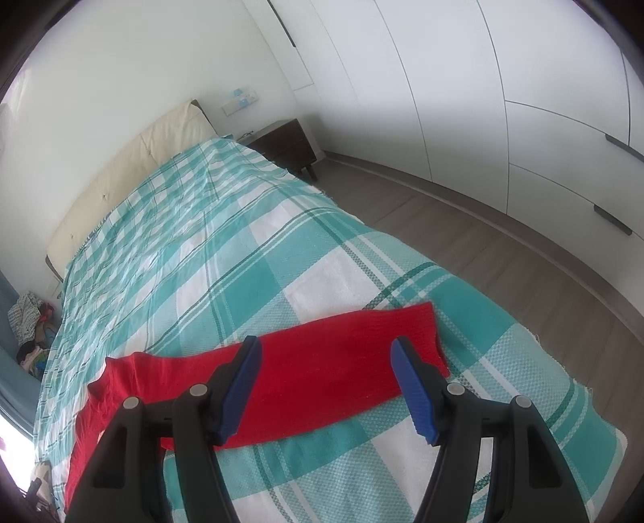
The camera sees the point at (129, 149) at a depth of 41 inches.
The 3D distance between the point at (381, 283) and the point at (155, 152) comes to 64 inches.
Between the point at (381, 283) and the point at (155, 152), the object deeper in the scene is the point at (155, 152).
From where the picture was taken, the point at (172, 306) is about 14 inches away.
